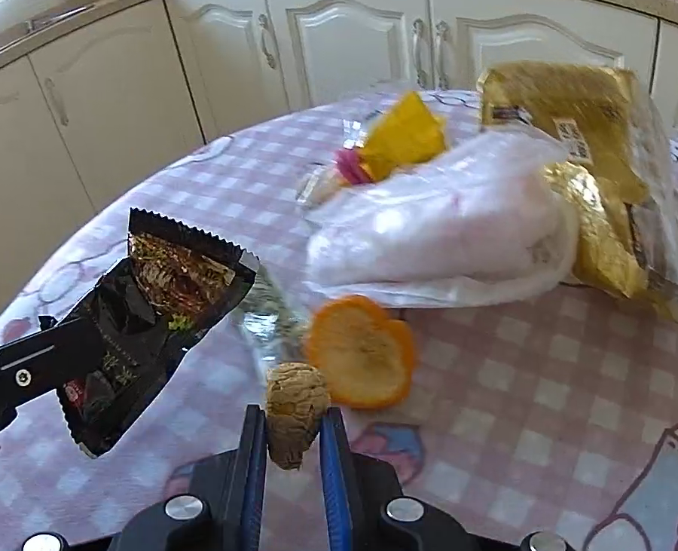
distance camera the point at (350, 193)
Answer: 0.180m
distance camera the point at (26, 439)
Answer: 0.163m
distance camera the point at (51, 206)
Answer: 1.079m
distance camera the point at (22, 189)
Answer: 0.985m
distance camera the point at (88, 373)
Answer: 0.141m
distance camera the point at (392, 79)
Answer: 0.897m
